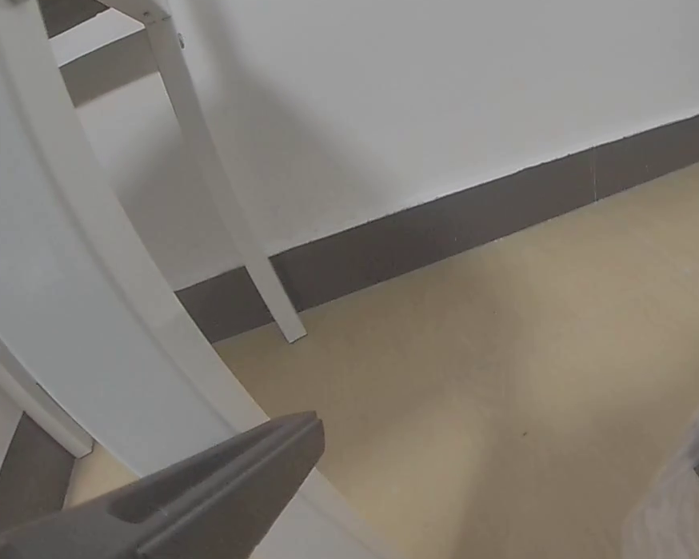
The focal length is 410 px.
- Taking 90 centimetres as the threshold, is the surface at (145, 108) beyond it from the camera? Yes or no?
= No
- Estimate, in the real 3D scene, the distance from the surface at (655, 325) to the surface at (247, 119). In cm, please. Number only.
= 48.6
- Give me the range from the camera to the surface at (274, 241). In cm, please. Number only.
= 53.0
